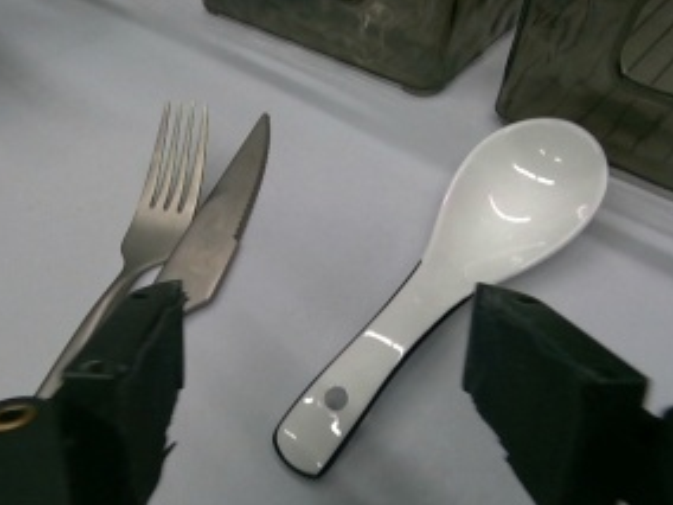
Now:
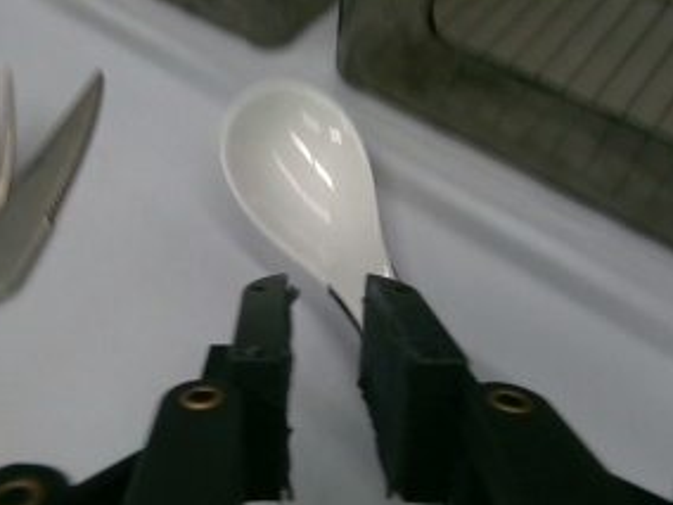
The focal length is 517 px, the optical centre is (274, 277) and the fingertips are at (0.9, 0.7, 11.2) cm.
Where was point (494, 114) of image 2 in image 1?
[670, 153]
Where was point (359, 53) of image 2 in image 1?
[517, 97]
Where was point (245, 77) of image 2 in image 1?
[403, 118]
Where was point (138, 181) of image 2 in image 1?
[315, 209]
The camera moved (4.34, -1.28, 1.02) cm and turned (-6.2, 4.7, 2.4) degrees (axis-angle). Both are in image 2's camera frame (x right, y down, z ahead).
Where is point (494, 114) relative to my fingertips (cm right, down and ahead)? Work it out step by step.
Match in image 1: (670, 153)
Lens distortion: small
Corrected for the turn = (670, 153) rotated by (6.2, -4.7, -2.4) degrees = (612, 86)
Shift in x = 612 − 494 = 118 px
Pixels from centre = 612 − 274 = 338 px
Depth = (focal length × move right − pixels from centre × move ahead) ÷ shift = (517 × 4.34 − 338 × 1.02) ÷ 118 = (2243.78 − 344.76) ÷ 118 = 1899.02 ÷ 118 = 16.1 cm
Right of the camera = (x − centre x) × depth ÷ focal length = (494 − 274) × 16.1 ÷ 517 = 6.9 cm
Down from the camera = (y − centre y) × depth ÷ focal length = (114 − 277) × 16.1 ÷ 517 = -5.1 cm
From the fingertips = (right, down, depth) − fingertips = (6.9, -5.1, 16.1) − (0.9, 0.7, 11.2) = (6.0, -5.8, 4.9) cm
Between the fingers? no
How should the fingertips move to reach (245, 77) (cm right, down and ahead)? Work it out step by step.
Match in image 1: (403, 118)
Lens distortion: small
Corrected for the turn = (403, 118) rotated by (6.2, -4.7, -2.4) degrees = (355, 53)
Shift in x = 355 − 245 = 110 px
Pixels from centre = 355 − 274 = 81 px
Depth = (focal length × move right − pixels from centre × move ahead) ÷ shift = (517 × 4.34 − 81 × 1.02) ÷ 110 = (2243.78 − 82.62) ÷ 110 = 2161.16 ÷ 110 = 19.6 cm
Right of the camera = (x − centre x) × depth ÷ focal length = (245 − 274) × 19.6 ÷ 517 = -1.1 cm
Down from the camera = (y − centre y) × depth ÷ focal length = (77 − 277) × 19.6 ÷ 517 = -7.6 cm
From the fingertips = (right, down, depth) − fingertips = (-1.1, -7.6, 19.6) − (0.9, 0.7, 11.2) = (-2.0, -8.3, 8.4) cm
Between the fingers? no
